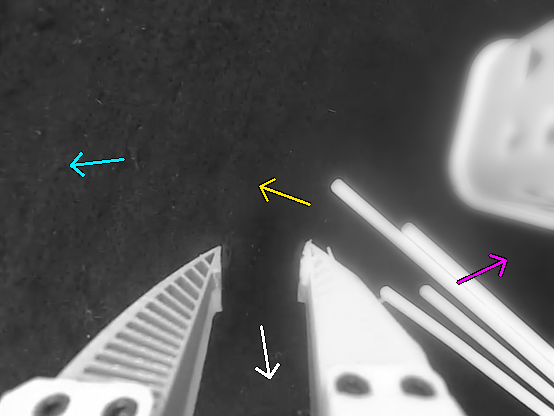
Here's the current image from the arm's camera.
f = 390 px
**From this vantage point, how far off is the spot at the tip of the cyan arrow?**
5.5 inches

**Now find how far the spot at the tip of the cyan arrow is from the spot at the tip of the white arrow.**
4.2 inches

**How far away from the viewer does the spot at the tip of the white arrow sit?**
6.0 inches

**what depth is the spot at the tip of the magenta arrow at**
6.5 inches

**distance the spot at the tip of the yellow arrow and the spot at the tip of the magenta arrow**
4.3 inches

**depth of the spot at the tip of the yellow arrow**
5.9 inches

